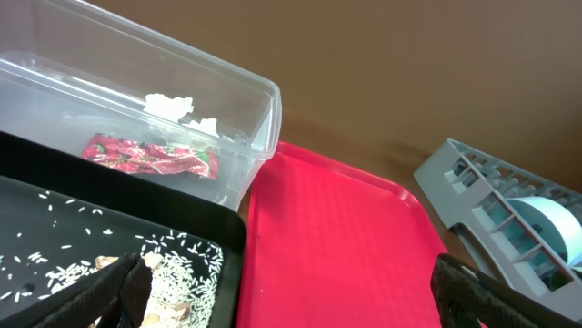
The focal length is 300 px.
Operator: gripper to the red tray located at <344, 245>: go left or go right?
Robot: Right.
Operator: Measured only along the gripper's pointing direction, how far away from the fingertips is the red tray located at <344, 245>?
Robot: 213 mm.
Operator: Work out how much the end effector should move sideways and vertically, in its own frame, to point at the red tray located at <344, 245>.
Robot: 66 mm to the right, 178 mm down.
